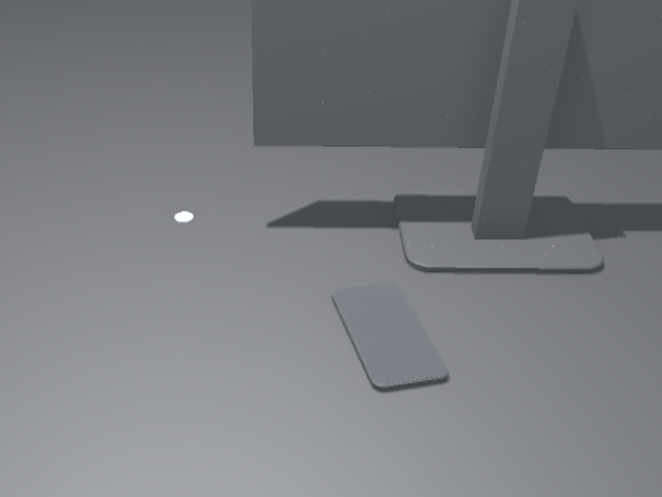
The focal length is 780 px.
1. how far away is the phone seen at (388, 337) from the camera in this shot
Approximately 74.7 centimeters.
2. Distance of the monitor seen at (536, 20) from the lens?
Approximately 76.7 centimeters.
3. How far away from the viewer does pixel (400, 124) sit?
Approximately 84.7 centimeters.
4. Calculate the distance from the phone seen at (388, 337) to the monitor seen at (536, 20).
Approximately 33.2 centimeters.
